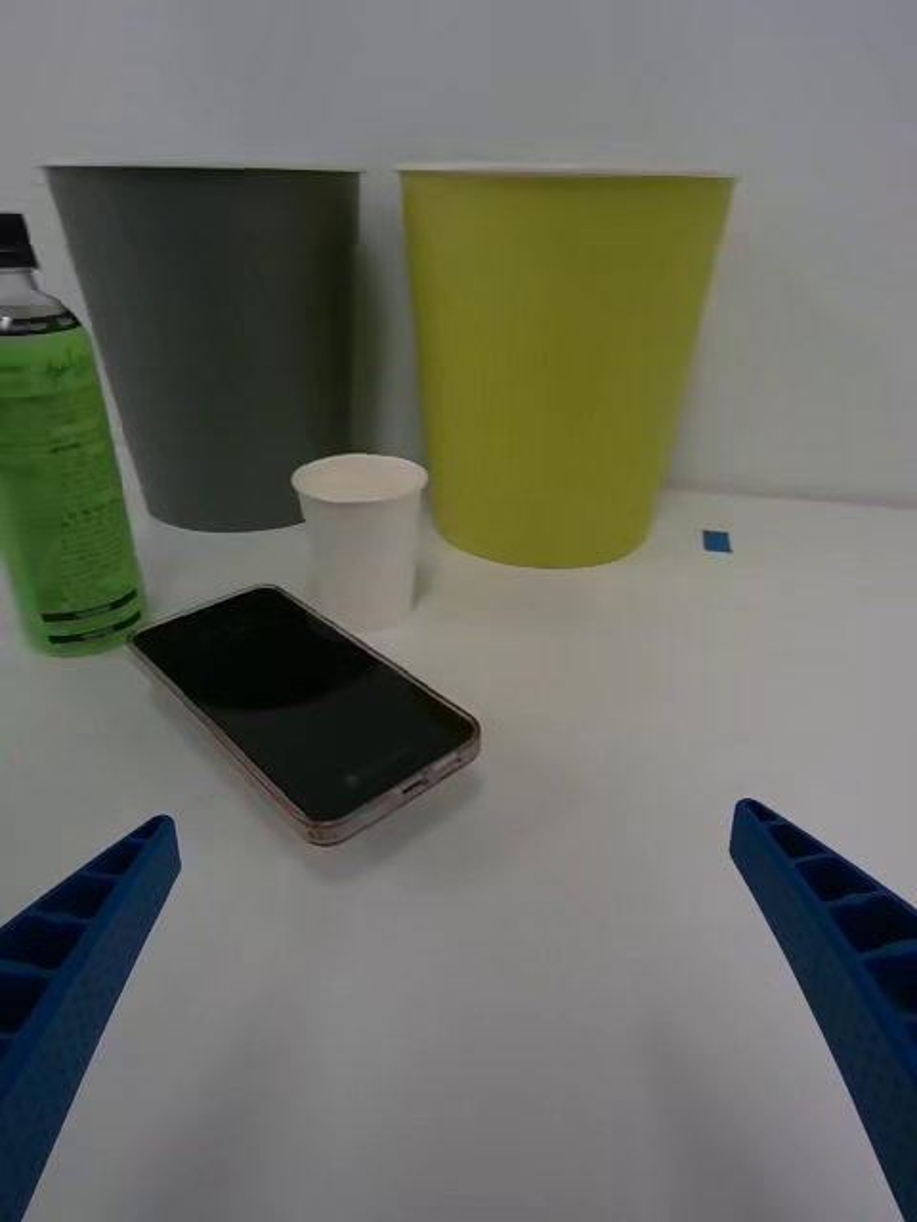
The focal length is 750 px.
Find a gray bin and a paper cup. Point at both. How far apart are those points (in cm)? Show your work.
Gray bin: at (224, 337), depth ≈ 46.1 cm
Paper cup: at (362, 527), depth ≈ 37.9 cm
Offset in the image plane ≈ 15.9 cm
Depth offset = 46.1 − 37.9 = 8.2 cm
Distance = √(offset in the image plane² + depth offset²) = √(15.9² + 8.2²) = 17.9 cm
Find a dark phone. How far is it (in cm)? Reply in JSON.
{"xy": [319, 718], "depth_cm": 29.3}
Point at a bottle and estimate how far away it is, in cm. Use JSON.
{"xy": [65, 531], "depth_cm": 35.7}
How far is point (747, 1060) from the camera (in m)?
0.218
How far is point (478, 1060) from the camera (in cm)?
21.6
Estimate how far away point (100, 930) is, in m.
0.111
